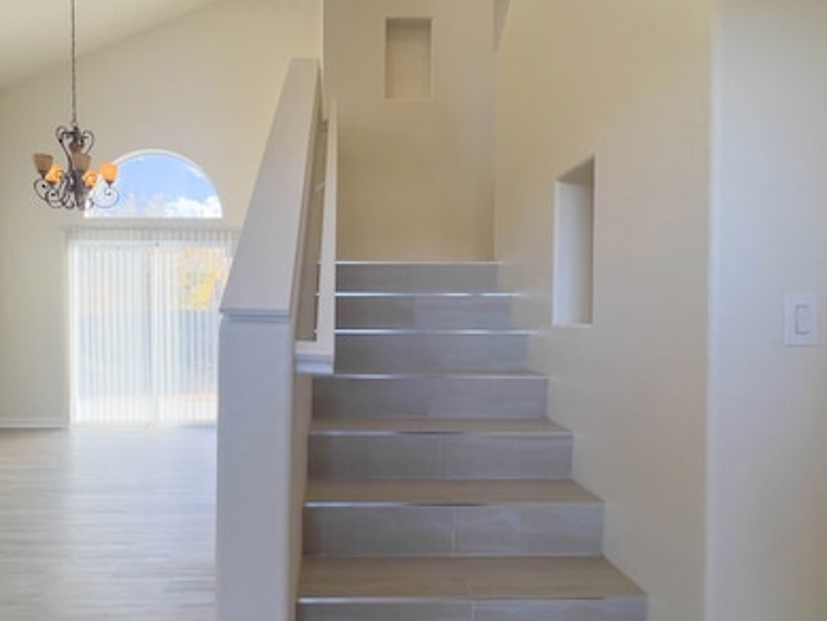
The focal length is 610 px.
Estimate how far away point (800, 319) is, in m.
1.49
